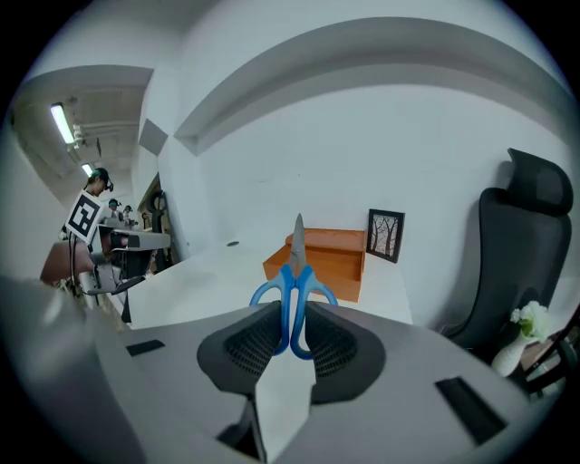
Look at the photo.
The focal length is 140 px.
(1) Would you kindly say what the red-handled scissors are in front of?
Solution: The scissors' handles are blue, not red.
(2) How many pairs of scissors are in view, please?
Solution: There is one pair of scissors.
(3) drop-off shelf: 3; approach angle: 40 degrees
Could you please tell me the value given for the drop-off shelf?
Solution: The drop-off shelf is given as 3.
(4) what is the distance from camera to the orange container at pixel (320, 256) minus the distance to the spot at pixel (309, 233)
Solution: -8.5cm
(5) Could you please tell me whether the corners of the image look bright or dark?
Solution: The corners of the image are dark.
